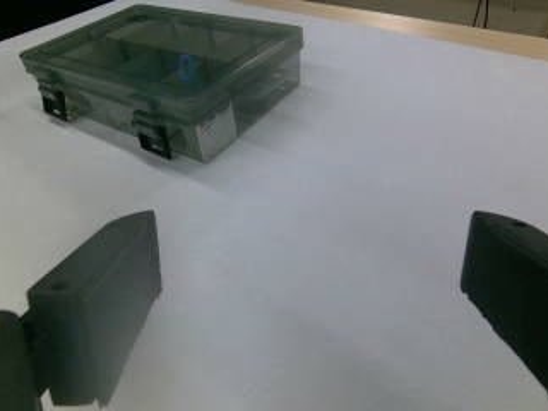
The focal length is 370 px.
Q: Which one is farther, camera-wise: pixel [218, 184] or pixel [305, 74]?
A: That would be pixel [305, 74].
Q: Which one is farther, camera-wise: pixel [204, 71] or pixel [218, 353]?
A: That would be pixel [204, 71].
Q: Which one is farther, camera-wise: pixel [45, 259] or pixel [321, 74]?
A: That would be pixel [321, 74].
